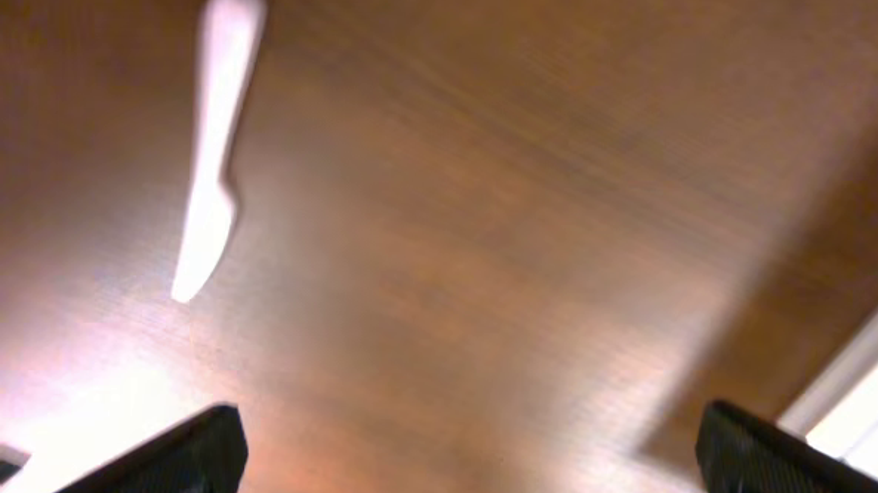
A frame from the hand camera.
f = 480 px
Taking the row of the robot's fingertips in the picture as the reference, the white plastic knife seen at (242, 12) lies above it.
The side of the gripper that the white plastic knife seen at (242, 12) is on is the left.
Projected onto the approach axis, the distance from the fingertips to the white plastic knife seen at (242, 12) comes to 0.167 m.
